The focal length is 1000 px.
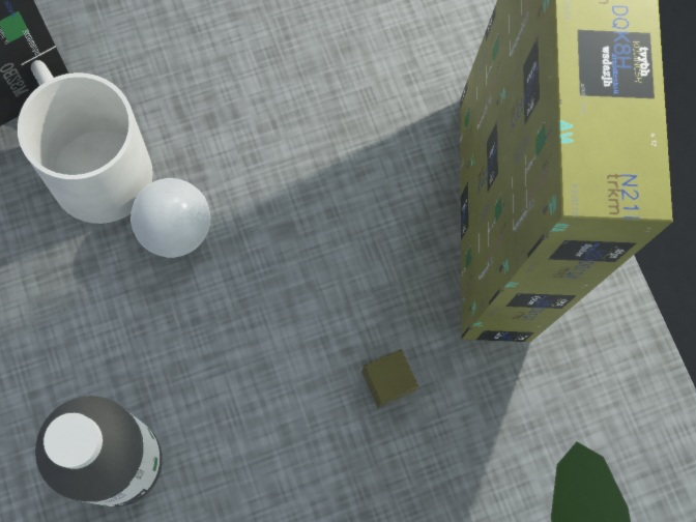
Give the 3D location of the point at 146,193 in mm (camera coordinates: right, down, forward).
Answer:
(-143, -48, 705)

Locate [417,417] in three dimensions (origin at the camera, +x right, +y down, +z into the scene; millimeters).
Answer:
(51, 114, 722)

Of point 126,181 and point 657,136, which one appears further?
point 126,181

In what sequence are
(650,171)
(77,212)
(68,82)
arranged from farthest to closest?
(77,212) > (68,82) > (650,171)

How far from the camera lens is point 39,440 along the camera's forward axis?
59.4cm

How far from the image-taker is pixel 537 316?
0.659m

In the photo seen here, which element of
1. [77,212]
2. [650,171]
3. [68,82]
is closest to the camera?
[650,171]

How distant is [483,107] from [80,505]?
0.393 metres

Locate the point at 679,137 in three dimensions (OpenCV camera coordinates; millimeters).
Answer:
(506, -189, 1530)

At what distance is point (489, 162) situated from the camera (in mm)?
653

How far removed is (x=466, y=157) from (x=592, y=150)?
0.279 meters

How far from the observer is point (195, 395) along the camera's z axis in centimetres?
71.8

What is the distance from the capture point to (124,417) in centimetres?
60.1

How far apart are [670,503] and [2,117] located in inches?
22.47

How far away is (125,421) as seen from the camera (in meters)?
0.599

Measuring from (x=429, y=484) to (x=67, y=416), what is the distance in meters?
0.273

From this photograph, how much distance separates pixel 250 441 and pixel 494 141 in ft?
0.895

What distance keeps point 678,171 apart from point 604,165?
1.115 metres

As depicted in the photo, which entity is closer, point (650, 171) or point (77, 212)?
point (650, 171)

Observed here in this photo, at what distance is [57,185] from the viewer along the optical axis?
67.8cm

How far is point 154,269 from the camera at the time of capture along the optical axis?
2.434 feet

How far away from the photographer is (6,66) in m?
0.702
